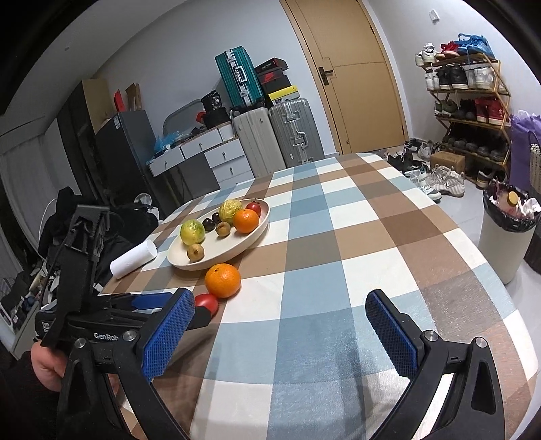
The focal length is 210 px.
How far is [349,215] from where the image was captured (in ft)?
0.948

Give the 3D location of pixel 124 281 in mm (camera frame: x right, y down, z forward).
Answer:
(-348, 106, 358)

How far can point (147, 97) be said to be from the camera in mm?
1750

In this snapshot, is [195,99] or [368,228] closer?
[368,228]

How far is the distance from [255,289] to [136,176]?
2249mm

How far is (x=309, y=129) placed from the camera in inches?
62.65

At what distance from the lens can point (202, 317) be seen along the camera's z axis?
0.162m

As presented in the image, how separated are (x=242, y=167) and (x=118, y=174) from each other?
4.879ft

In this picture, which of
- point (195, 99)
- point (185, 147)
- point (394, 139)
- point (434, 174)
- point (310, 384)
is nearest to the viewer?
point (310, 384)

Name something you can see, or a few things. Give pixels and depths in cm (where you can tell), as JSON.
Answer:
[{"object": "loose orange", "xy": [222, 280], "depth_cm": 21.3}, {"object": "tomato", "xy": [207, 303]}, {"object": "lined bin", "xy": [507, 237]}, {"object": "plate", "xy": [236, 245]}]

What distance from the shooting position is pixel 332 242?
0.249m

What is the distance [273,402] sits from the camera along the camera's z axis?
0.365 ft

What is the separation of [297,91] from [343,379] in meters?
1.981

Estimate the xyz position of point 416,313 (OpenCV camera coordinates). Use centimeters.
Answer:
(10.9, 6.3, 13.2)

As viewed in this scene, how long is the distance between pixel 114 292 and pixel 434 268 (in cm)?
55.0

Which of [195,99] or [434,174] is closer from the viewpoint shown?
[434,174]

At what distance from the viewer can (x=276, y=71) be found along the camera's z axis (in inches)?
57.89

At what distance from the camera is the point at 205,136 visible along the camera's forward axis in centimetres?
164.4
